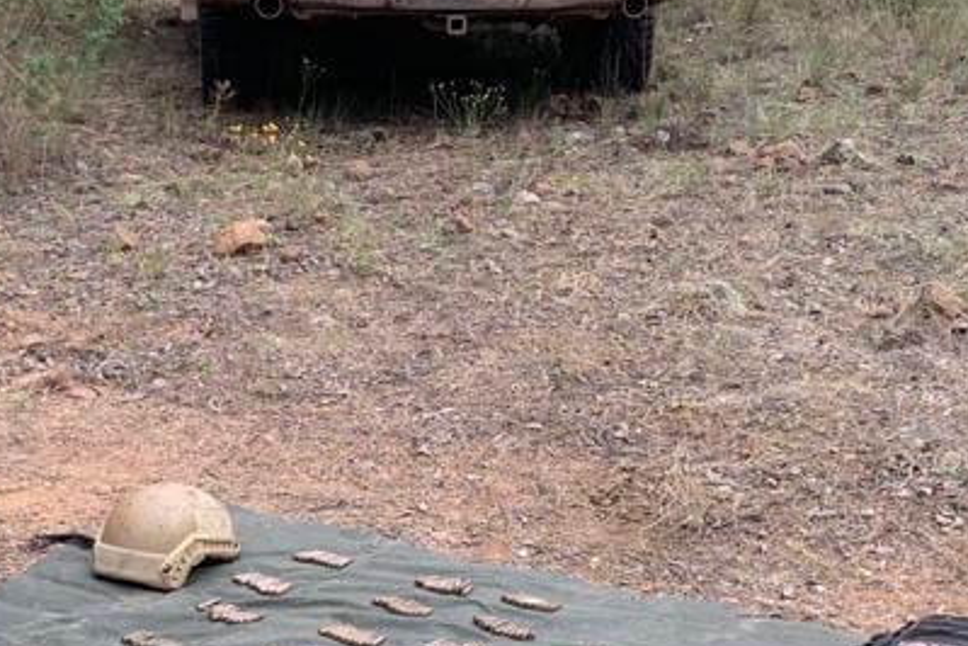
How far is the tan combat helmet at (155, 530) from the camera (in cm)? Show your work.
Endpoints: (91, 545), (239, 545)
Real size ≈ 34.2 cm
Apparent size = 239 - 91 = 148 px
Focal length ≈ 1750 px
Distance from the camera = focal length × real size / apparent size = 1750 × 34.2 / 148 = 404.4 cm
